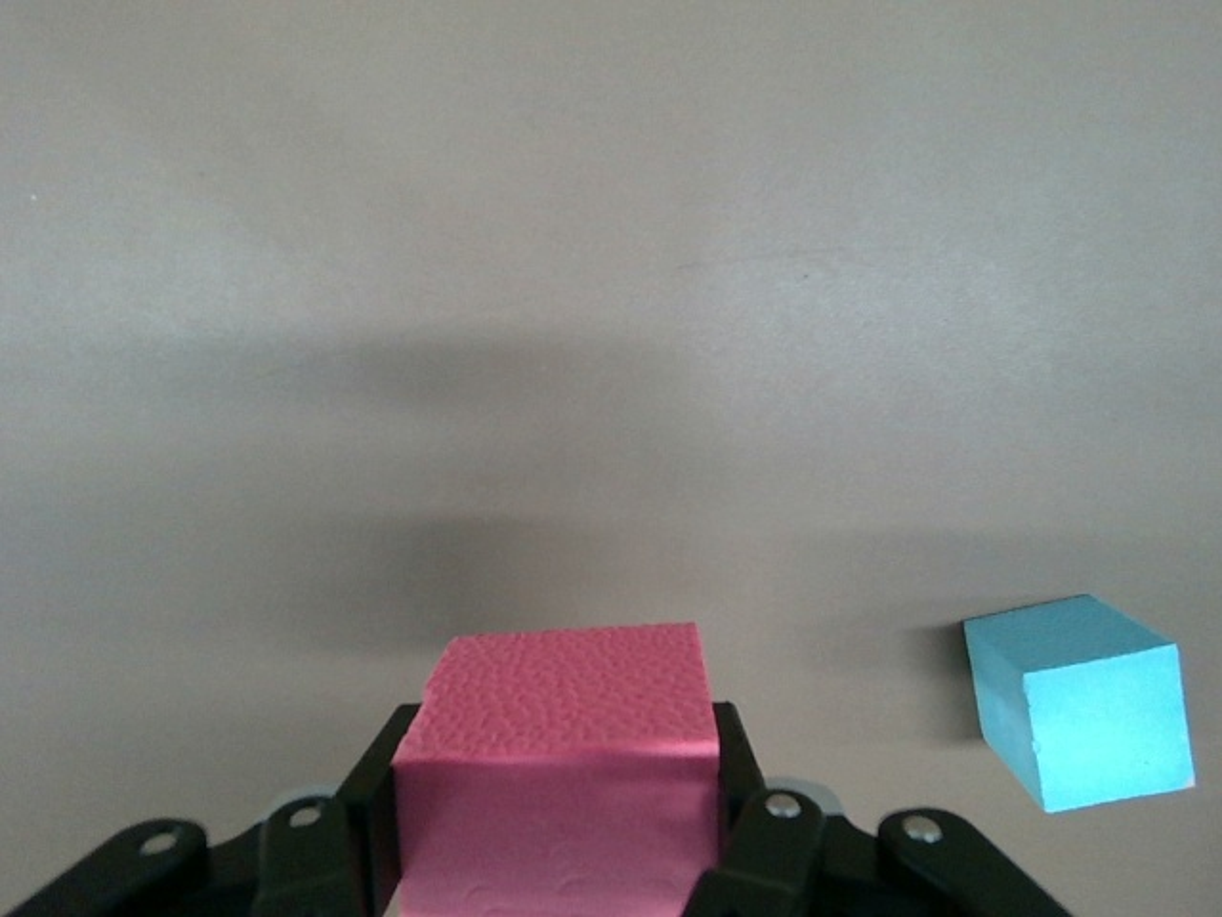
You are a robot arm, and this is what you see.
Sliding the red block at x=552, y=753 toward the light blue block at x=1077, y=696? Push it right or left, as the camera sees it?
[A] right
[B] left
[A]
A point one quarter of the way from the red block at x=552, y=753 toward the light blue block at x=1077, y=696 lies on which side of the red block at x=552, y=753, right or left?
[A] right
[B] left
[A]
